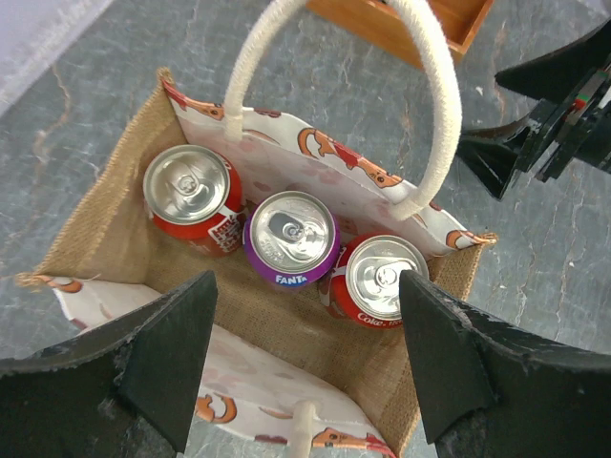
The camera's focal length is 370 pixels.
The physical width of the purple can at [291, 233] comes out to 59mm.
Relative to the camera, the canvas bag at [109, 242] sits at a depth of 216mm.
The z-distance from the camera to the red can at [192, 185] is 236mm.
